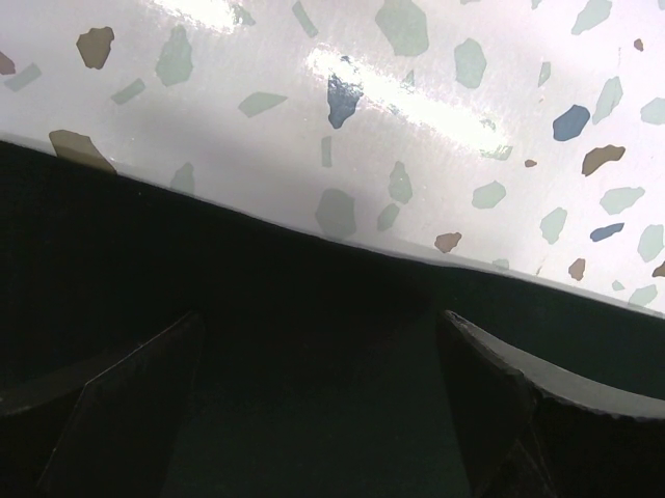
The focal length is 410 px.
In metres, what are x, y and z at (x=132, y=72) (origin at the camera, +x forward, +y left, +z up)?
(0.119, 0.062, 0.054)

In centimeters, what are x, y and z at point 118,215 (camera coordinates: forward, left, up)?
(13.2, 7.2, 1.2)

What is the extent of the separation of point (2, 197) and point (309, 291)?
4.03 inches

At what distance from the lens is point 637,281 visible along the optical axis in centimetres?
18.8

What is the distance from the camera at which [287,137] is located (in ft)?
0.44

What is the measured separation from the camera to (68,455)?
7.4 cm

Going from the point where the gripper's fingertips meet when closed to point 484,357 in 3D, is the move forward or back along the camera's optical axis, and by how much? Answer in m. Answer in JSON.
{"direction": "back", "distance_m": 0.048}

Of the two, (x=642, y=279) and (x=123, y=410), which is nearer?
(x=123, y=410)

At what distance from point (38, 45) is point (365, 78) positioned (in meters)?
0.10

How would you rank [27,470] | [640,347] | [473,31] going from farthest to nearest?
1. [640,347]
2. [473,31]
3. [27,470]

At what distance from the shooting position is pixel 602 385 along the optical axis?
0.08 meters

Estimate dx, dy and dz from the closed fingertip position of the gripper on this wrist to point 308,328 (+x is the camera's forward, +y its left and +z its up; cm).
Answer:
(1.3, 0.4, -0.6)

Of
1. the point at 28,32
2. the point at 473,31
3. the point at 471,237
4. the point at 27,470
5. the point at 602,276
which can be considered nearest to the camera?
the point at 27,470

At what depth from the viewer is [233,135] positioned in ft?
0.43

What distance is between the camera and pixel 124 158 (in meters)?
0.13

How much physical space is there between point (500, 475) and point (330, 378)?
89 mm

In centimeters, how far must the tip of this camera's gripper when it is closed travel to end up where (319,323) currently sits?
1.3

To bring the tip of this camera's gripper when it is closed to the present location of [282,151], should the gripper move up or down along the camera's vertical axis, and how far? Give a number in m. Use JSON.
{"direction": "up", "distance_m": 0.058}

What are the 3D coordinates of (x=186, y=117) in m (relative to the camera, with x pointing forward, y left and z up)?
(0.126, 0.048, 0.042)

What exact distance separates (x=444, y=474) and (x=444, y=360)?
0.352 feet

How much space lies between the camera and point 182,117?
126 mm

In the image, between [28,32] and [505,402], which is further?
[28,32]

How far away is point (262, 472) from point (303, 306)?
8.6 cm

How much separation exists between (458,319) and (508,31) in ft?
0.32

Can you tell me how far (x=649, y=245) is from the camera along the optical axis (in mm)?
182

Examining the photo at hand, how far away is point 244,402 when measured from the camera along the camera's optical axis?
0.17 metres

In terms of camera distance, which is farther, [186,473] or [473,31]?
[186,473]
